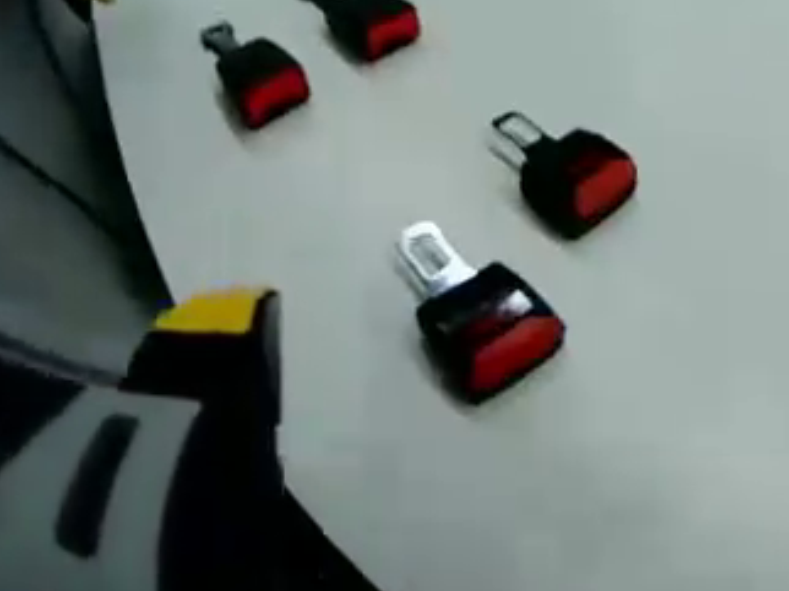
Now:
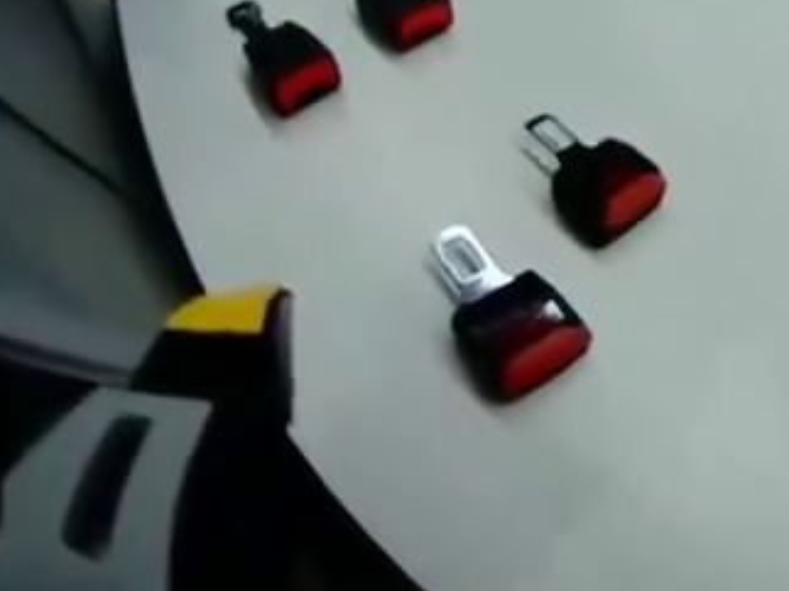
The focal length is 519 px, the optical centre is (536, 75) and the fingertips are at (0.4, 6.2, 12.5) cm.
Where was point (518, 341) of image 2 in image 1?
[486, 335]
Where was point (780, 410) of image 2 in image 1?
[771, 401]
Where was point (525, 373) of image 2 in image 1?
[494, 368]
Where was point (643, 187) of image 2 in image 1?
[614, 175]
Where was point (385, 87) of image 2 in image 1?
[355, 96]
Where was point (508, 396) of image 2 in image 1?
[477, 392]
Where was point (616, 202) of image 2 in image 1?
[586, 192]
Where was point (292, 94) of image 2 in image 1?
[262, 107]
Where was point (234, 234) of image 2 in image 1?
[205, 242]
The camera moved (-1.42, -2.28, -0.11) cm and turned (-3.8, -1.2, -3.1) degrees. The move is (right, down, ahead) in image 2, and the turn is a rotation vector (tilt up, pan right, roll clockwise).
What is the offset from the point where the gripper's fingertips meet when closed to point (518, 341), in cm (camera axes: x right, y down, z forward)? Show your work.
Match in image 1: (486, 335)
Lens distortion: too large to triangulate
Depth ~ 19.8 cm
Right of the camera ~ -0.8 cm
Down from the camera ~ 11.2 cm
Offset = (right, down, depth) - fingertips = (-0.8, 11.2, 19.8) - (0.4, 6.2, 12.5) = (-1.2, 5.0, 7.3) cm
Would the fingertips close on that exact spot? no
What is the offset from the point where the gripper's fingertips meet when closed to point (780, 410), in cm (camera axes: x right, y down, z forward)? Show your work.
Match in image 1: (771, 401)
Lens distortion: too large to triangulate
Depth ~ 19.7 cm
Right of the camera ~ 12.1 cm
Down from the camera ~ 16.7 cm
Offset = (right, down, depth) - fingertips = (12.1, 16.7, 19.7) - (0.4, 6.2, 12.5) = (11.7, 10.5, 7.2) cm
Would the fingertips close on that exact spot? no
